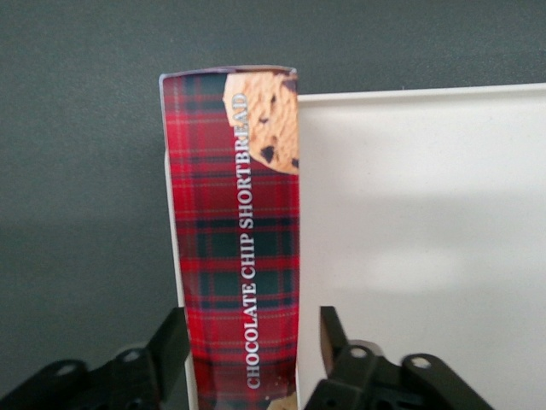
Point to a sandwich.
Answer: This photo doesn't show any sandwich.
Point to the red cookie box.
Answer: column 236, row 238
